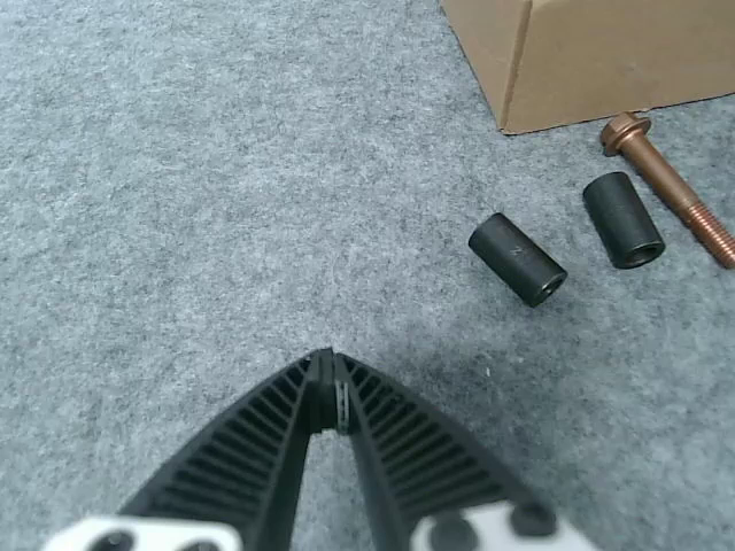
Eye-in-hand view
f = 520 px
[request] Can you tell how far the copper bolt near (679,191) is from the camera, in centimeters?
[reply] Close to 20.3 cm.
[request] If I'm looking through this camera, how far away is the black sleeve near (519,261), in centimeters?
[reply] Around 18.5 cm.
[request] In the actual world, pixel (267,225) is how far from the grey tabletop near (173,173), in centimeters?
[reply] Best guess: 5.4 cm.
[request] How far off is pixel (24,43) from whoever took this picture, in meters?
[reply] Maybe 0.290 m.
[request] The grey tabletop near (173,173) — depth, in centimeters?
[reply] 23.5 cm from the camera.
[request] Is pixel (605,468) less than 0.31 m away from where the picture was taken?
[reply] yes
